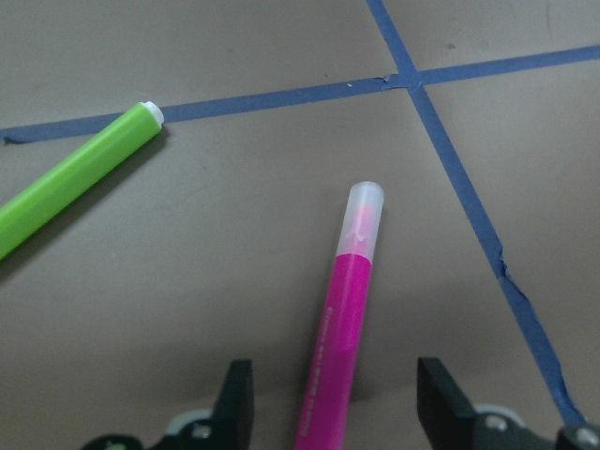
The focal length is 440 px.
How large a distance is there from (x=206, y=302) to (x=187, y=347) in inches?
0.74

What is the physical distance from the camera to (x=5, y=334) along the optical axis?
0.164 meters

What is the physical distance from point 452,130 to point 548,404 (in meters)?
0.133

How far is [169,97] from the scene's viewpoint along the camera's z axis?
8.63 inches

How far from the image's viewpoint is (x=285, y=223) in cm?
19.4

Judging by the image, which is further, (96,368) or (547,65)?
(547,65)

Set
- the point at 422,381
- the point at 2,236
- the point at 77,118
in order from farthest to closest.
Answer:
the point at 77,118 → the point at 2,236 → the point at 422,381

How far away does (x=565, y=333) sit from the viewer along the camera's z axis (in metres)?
0.183

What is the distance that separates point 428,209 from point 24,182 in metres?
0.182

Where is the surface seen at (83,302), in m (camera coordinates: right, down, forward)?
(-0.086, 0.031, 0.172)

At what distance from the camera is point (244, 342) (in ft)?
0.559

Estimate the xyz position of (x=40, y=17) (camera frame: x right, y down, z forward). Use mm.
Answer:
(-142, -113, 236)

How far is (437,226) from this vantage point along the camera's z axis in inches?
7.88

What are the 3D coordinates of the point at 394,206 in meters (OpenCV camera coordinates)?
(0.043, -0.009, 0.203)

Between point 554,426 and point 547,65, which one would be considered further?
point 547,65

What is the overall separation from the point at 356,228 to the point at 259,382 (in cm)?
7.2

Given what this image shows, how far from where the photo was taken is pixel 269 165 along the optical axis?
0.207 metres

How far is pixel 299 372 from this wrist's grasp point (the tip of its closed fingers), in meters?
0.015

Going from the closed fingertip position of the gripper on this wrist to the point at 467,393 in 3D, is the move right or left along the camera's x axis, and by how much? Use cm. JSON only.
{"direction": "right", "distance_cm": 5.2}

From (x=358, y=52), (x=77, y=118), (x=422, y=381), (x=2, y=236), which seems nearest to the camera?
(x=422, y=381)

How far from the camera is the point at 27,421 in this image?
0.500ft

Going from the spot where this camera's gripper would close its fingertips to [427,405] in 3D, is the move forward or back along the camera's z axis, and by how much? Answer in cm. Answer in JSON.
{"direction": "back", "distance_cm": 1.9}

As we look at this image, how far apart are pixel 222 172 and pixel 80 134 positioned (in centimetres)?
7.0

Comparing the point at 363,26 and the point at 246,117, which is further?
the point at 363,26

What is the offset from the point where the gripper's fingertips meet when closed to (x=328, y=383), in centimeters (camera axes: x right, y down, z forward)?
(-0.2, -0.1, -0.5)

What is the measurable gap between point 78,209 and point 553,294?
0.210 m

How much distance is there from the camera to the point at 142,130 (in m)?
0.197
